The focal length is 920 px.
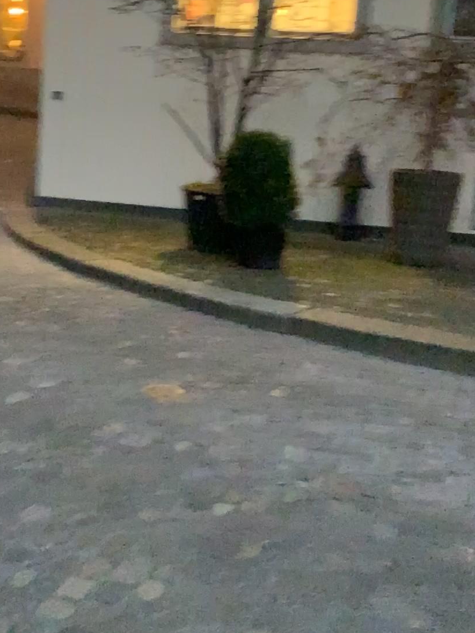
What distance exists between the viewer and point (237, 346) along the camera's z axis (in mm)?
4946

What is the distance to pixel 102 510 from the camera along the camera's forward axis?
2846mm

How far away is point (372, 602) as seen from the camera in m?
2.48

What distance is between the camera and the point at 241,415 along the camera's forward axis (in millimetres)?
3815

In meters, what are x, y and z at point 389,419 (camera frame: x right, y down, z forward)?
(0.65, 0.44, 3.97)

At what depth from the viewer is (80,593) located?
7.78ft

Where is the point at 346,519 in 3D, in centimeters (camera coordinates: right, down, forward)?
(35, 65, 297)

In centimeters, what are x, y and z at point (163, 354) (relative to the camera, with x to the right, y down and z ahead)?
(-37, 19, 462)

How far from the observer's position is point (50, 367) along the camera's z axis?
4.21 meters

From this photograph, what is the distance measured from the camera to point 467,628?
2.40 metres

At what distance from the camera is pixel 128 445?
3.37 m

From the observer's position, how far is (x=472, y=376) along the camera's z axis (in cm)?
495
